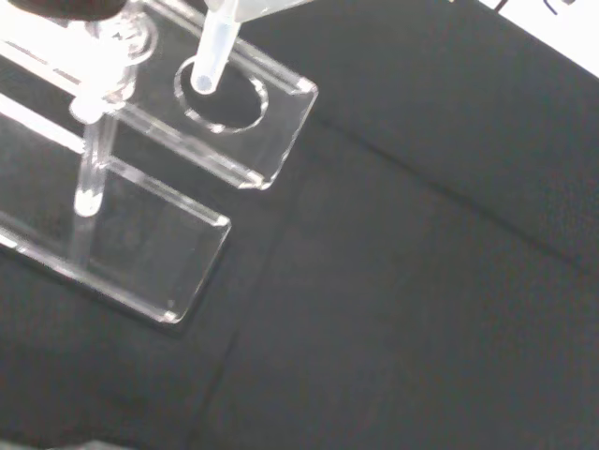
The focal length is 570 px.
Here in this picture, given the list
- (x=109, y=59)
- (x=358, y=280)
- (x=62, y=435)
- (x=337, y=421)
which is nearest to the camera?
(x=109, y=59)

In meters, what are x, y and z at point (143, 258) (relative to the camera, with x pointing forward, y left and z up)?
(0.426, 0.118, -0.024)

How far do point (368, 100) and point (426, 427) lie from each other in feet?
1.07

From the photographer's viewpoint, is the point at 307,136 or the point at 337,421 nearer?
the point at 337,421

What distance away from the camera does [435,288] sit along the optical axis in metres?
0.53

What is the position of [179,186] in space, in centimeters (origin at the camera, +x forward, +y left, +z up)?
(46.5, 10.0, 3.2)

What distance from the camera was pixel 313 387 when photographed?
1.437ft

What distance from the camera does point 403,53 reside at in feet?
2.16

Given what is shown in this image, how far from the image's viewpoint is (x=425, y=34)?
0.69 metres

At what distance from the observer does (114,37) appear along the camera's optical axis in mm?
261

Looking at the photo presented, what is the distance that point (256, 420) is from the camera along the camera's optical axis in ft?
1.34

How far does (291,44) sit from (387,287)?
270 millimetres

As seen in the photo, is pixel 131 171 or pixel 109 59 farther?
pixel 131 171

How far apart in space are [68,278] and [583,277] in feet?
1.68

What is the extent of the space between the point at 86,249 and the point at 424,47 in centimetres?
46.1

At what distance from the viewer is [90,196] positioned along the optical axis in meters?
0.40

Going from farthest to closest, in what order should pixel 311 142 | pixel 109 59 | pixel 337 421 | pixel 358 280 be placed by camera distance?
pixel 311 142 → pixel 358 280 → pixel 337 421 → pixel 109 59

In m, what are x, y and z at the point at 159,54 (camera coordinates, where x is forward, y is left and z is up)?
(0.276, 0.068, 0.082)

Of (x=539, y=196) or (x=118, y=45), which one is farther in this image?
(x=539, y=196)

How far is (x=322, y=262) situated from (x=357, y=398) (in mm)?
114

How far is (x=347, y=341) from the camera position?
18.39 inches

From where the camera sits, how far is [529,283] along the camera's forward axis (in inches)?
22.89

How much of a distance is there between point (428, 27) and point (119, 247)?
475mm
